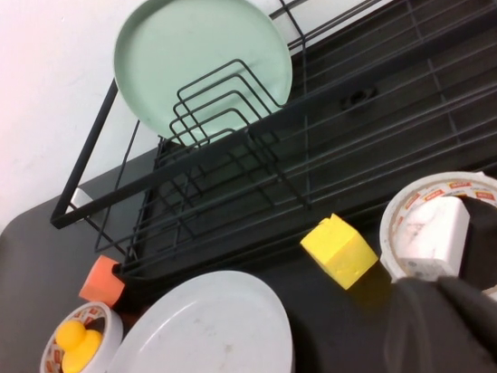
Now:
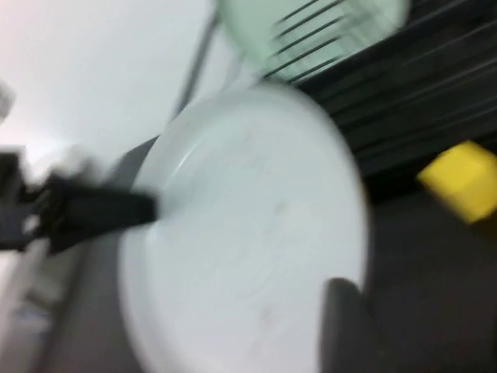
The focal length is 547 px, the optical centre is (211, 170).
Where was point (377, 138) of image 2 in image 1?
[260, 207]
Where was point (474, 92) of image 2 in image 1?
[344, 170]
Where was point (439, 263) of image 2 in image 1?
[307, 330]
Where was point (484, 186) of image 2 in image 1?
[347, 257]
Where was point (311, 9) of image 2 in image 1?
[205, 83]
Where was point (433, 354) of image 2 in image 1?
out of view
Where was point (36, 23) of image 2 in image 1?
out of view
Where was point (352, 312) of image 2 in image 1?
on the gripper
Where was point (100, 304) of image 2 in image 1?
out of view
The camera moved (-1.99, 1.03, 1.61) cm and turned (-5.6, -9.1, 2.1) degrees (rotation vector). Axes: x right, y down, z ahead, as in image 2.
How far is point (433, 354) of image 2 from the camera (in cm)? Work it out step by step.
Match in image 1: out of view, so can't triangulate
Estimated depth ≈ 35.5 cm
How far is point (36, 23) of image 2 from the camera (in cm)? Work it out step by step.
Match in image 1: out of view, so can't triangulate
Estimated depth ≈ 78.6 cm
